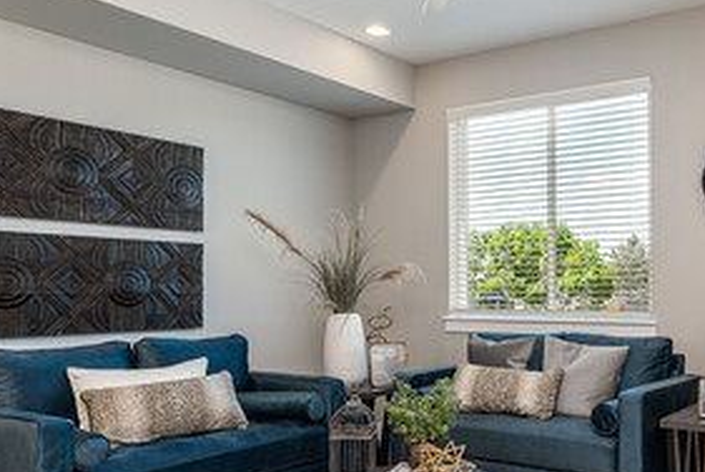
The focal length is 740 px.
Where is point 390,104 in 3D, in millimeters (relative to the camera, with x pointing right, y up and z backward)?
(305, 918, -5390)

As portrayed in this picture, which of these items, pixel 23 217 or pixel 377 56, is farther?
pixel 377 56

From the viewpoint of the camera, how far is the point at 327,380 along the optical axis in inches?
158

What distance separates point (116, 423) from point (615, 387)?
2.32 m

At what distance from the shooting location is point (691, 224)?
3982 mm

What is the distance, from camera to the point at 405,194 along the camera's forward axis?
5499mm

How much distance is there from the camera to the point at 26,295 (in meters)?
4.08

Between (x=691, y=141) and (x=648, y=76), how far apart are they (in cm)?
50

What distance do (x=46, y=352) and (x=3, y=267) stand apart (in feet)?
2.01

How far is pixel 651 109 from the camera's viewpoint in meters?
4.22

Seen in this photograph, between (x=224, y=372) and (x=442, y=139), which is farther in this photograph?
(x=442, y=139)

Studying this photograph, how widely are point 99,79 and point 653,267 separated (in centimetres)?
324

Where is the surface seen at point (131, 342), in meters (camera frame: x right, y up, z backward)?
(-1.12, -0.58, -4.31)

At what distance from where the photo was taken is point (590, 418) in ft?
11.4

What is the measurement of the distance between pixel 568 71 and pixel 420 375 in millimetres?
2134

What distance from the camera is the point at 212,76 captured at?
493cm

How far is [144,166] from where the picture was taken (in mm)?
4566

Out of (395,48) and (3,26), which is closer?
(3,26)

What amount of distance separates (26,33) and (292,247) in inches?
70.6

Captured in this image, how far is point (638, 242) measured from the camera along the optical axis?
425cm

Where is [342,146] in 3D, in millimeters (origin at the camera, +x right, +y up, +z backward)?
(-25, 659, -5827)
